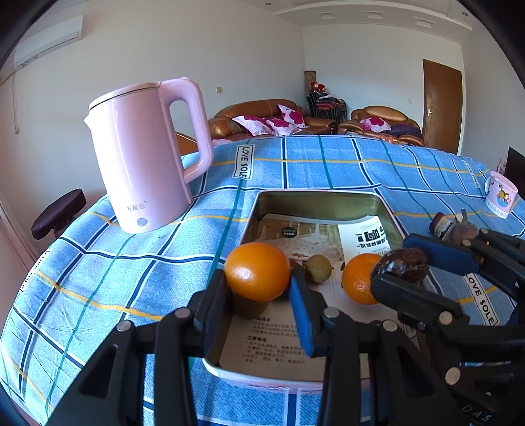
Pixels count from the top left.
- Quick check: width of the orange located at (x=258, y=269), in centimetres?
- ~3.7 cm
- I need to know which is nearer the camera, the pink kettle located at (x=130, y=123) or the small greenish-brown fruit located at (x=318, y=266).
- The small greenish-brown fruit
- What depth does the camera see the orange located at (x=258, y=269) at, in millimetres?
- ~104 mm
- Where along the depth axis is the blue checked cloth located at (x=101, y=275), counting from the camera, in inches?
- ~7.7 in
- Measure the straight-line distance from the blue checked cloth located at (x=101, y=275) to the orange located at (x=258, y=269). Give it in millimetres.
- ~227 mm
